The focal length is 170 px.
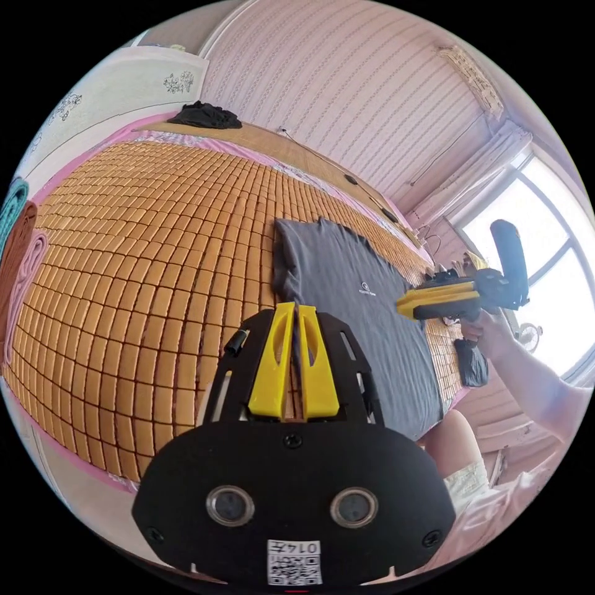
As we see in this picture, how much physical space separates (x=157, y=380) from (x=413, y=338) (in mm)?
514

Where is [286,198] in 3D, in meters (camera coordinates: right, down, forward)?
(-0.035, -0.293, 0.432)

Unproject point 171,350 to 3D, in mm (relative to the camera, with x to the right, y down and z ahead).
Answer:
(-136, 49, 152)

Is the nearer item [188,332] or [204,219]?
[188,332]

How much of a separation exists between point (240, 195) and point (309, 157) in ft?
3.006

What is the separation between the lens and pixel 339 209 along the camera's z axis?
578 mm

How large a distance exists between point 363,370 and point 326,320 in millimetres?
39

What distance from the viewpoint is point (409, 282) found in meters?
0.588

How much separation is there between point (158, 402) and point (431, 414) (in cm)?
53.3

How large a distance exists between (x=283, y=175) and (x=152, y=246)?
0.529m

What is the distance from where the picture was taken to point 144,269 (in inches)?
6.62

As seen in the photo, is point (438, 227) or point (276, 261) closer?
point (276, 261)

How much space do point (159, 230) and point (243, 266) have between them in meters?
0.152

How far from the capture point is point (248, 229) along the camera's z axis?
29.3 cm

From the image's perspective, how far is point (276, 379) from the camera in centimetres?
7.1

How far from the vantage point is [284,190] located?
454 millimetres

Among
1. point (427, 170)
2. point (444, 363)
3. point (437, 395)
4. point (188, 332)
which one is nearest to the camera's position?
point (188, 332)

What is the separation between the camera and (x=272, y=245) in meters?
0.308

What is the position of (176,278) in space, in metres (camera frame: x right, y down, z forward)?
(-0.155, -0.032, 0.188)

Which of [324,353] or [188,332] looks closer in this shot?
[324,353]

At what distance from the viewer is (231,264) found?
243 mm

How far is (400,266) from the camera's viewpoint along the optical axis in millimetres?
611

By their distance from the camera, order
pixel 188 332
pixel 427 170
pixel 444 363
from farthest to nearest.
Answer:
pixel 427 170, pixel 444 363, pixel 188 332
